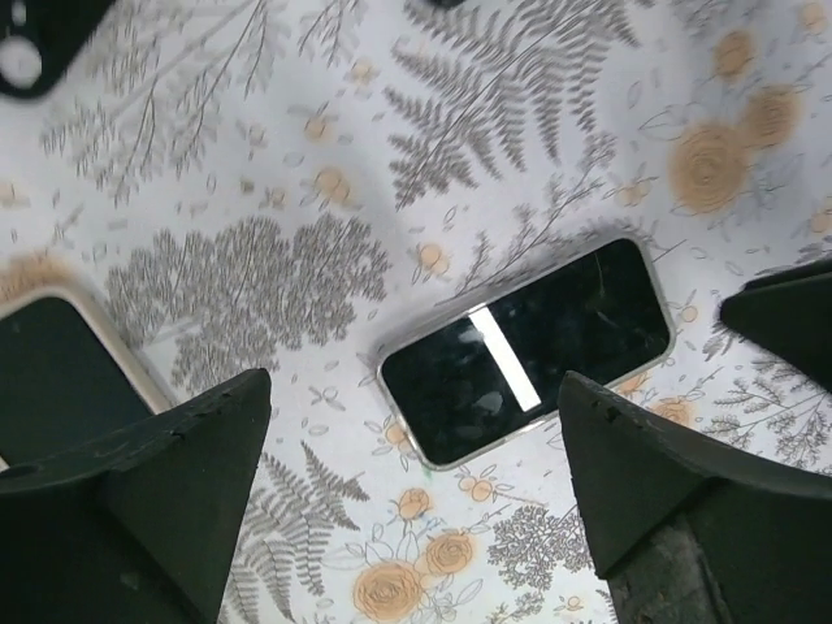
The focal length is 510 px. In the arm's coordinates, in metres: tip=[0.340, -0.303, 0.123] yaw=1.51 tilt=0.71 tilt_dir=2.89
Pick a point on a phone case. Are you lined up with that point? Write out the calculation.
Phone case: pixel (466, 306)
Going straight down, the gripper lands at: (379, 318)
Offset right in the image: about 0.044 m
Offset up in the image: about 0.006 m
Image right, in the arm's axes = (cos(yaw), sin(yaw)) = (cos(1.51), sin(1.51)) = (0.061, 0.998)
Image up, in the arm's axes = (-sin(yaw), cos(yaw)) = (-0.998, 0.061)
Move = offset right * image right + offset up * image up = 0.044 * (0.061, 0.998) + 0.006 * (-0.998, 0.061) = (-0.003, 0.044) m
New position = tip + move = (0.340, -0.303) + (-0.003, 0.044) = (0.337, -0.259) m
Length of the move = sqrt((-0.003)^2 + 0.044^2) = 0.044 m
Lined up (within 0.02 m)? 0.044 >= 0.02, so no
